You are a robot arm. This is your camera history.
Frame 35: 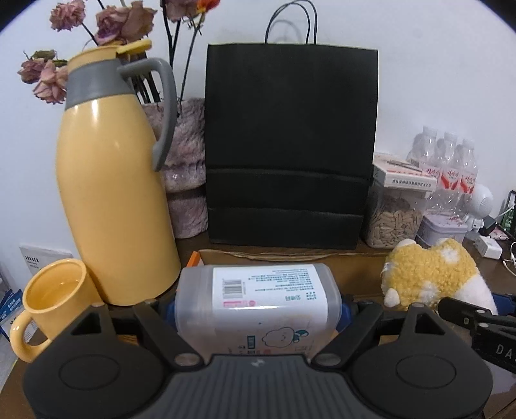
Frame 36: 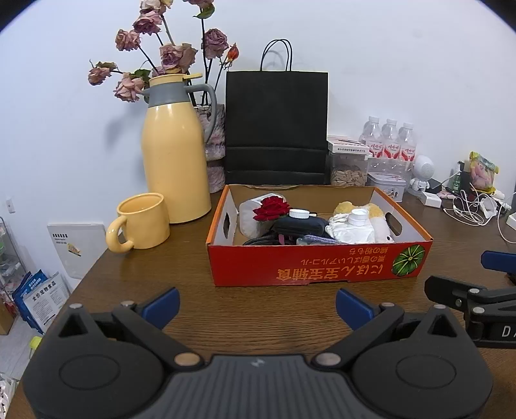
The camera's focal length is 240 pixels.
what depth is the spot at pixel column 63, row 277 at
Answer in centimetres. 102.4
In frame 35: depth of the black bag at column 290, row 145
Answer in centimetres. 33.0
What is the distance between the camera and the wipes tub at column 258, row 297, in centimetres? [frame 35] 10.4
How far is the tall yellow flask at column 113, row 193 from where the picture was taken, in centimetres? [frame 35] 21.4
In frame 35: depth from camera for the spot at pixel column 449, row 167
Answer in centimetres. 36.7
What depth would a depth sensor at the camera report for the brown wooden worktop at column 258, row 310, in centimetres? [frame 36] 29.2
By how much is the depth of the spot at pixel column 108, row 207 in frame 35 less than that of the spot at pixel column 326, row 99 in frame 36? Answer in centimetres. 27.7
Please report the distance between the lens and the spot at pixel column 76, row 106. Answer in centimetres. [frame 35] 17.2
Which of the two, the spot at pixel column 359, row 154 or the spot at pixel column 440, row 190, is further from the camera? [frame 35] spot at pixel column 440, row 190
